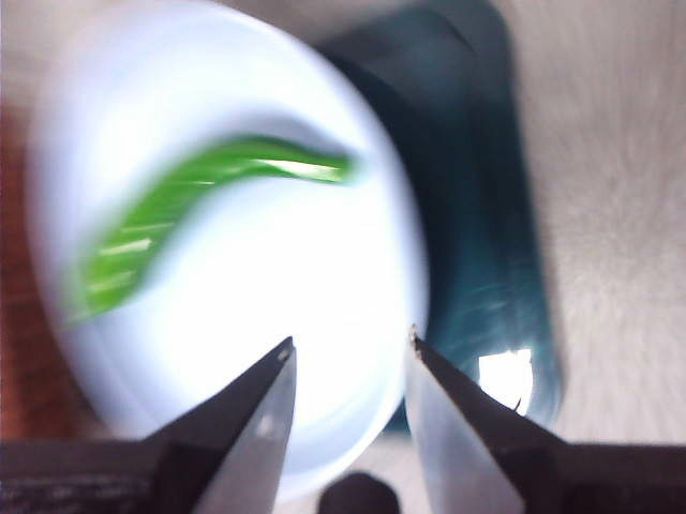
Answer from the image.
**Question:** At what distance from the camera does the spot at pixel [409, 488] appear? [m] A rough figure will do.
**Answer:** Close to 0.21 metres.

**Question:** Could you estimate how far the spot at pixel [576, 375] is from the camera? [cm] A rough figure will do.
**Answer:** Close to 17 centimetres.

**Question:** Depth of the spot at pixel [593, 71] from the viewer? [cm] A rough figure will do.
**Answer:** It's roughly 15 centimetres from the lens.

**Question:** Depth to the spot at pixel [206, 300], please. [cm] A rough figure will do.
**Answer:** Looks like 24 centimetres.

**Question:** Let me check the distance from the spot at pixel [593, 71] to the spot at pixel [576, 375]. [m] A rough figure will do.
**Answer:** That's roughly 0.10 metres.

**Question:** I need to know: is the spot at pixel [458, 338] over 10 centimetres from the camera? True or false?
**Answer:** True

